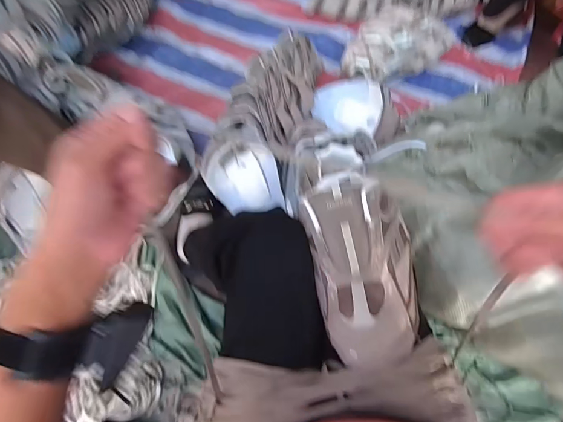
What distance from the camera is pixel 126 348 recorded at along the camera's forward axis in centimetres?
28.5

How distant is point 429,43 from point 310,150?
469mm

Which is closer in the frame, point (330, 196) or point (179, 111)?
point (330, 196)

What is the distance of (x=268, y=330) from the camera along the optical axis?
1.386ft

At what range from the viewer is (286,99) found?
35.21 inches

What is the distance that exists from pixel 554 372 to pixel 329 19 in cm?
106.0

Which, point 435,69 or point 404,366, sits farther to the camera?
point 435,69

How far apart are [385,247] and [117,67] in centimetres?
100.9

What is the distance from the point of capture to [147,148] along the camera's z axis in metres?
0.263

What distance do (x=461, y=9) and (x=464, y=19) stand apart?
0.031 metres

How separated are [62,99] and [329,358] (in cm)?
82.5

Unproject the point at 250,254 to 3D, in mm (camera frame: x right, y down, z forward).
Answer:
(-41, 59, 474)

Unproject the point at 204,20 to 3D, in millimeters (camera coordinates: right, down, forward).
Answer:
(-242, -608, 1122)

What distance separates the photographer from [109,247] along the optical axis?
0.861 ft

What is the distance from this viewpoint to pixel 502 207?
0.850ft

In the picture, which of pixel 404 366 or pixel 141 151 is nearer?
pixel 141 151

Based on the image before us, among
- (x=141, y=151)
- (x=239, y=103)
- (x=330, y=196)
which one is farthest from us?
(x=239, y=103)

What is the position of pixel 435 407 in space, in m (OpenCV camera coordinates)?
(0.174, 0.222, 0.380)

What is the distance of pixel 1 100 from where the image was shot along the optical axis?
1.963 feet

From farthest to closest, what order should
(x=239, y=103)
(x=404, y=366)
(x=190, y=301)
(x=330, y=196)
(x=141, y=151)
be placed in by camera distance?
(x=239, y=103) → (x=190, y=301) → (x=330, y=196) → (x=404, y=366) → (x=141, y=151)

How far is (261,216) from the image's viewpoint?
0.490 metres

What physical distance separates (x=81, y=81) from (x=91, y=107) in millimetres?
62

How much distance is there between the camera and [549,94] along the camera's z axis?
84.9cm
